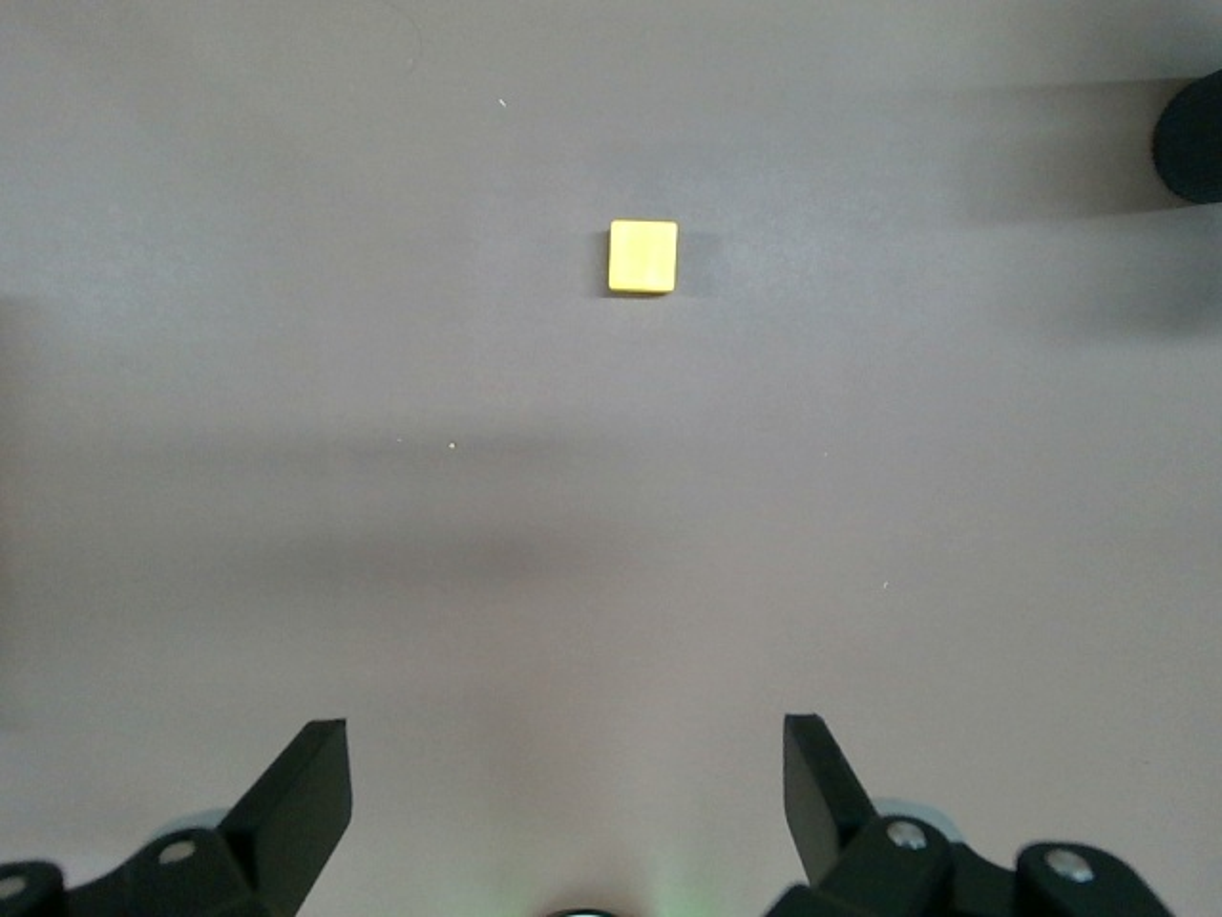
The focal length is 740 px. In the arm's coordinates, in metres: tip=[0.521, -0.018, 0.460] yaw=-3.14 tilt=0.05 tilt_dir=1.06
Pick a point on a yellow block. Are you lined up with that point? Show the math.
Yellow block: at (644, 256)
Going straight down, the gripper lands at: (612, 443)
Error right in the picture ≈ 0.026 m
Error up in the picture ≈ 0.146 m
Picture right, in the arm's axes = (cos(yaw), sin(yaw)) = (cos(-3.14), sin(-3.14)) = (-1.000, -0.002)
Picture up, in the arm's axes = (-sin(yaw), cos(yaw)) = (0.002, -1.000)
Move = error right × picture right + error up × picture up = 0.026 × (-1.000, -0.002) + 0.146 × (0.002, -1.000) = (-0.026, -0.146) m
Goal = tip + move = (0.521, -0.018) + (-0.026, -0.146) = (0.495, -0.164) m
Distance to move = √((-0.026)² + (-0.146)²) = 0.148 m
Lined up (within 0.02 m)? 0.148 ≥ 0.02, so no
